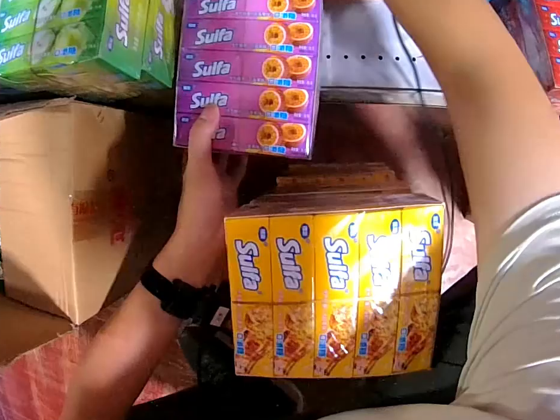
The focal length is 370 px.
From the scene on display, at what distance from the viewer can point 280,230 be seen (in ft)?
0.81

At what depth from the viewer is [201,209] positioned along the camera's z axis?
33.5 centimetres

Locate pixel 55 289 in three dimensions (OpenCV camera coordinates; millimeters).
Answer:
(-232, 93, 332)

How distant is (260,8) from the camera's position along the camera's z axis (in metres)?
0.29

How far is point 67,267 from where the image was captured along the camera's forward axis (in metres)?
0.32

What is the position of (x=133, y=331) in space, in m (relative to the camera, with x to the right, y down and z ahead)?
(-0.138, 0.124, 0.326)

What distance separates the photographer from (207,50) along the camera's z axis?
0.30 meters

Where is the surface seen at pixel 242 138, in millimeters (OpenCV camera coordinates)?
(-33, -63, 320)

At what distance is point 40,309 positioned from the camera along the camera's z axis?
33.9 cm

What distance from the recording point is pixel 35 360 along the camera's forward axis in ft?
2.67

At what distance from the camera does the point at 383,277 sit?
0.24m

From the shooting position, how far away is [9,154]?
31.8 cm
